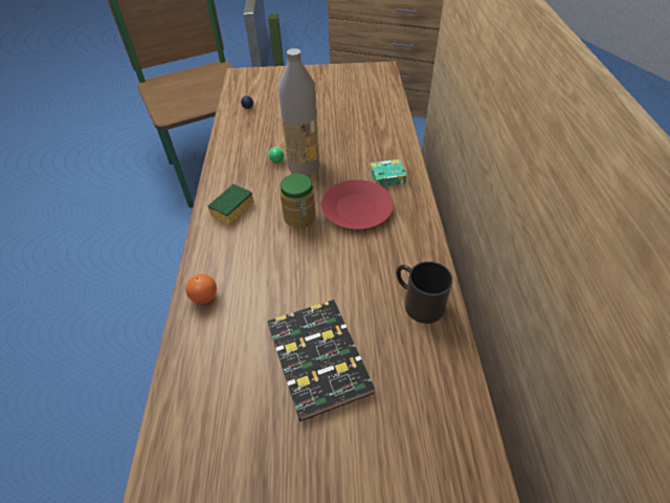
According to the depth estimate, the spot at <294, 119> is 42.2 inches from the camera.
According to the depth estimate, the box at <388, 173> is 45.4 inches from the camera.
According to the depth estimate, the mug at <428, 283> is 36.1 inches from the camera.
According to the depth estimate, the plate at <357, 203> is 43.9 inches from the camera.
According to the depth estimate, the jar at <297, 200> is 39.3 inches from the camera.
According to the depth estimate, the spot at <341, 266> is 38.9 inches from the camera.
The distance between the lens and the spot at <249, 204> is 44.0 inches.
